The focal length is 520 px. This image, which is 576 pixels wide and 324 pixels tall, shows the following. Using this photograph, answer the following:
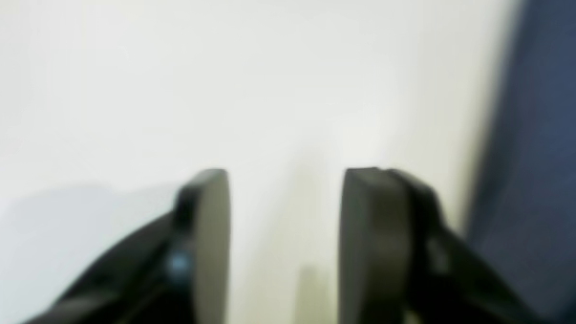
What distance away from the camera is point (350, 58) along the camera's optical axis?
0.19 metres

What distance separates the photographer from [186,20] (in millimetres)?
184

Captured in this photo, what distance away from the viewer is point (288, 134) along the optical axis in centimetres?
18.4

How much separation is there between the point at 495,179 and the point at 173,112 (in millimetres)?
118

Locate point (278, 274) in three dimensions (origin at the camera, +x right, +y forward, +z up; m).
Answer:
(-0.003, 0.178, -0.040)

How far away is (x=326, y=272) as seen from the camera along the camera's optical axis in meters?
0.18

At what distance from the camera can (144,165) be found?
0.579 feet

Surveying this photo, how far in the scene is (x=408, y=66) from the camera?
0.634 feet

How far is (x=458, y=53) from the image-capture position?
196mm

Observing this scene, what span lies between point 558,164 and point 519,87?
33 mm

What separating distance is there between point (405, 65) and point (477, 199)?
0.06 meters

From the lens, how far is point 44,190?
172 millimetres

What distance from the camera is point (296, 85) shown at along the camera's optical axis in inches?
7.33

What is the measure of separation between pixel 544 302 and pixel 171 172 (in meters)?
0.14

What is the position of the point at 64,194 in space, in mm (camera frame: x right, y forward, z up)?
(-73, 172, -11)

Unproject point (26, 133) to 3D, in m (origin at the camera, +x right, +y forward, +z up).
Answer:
(-0.084, 0.173, 0.009)

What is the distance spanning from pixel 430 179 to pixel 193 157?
0.09m

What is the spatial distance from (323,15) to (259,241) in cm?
8.2
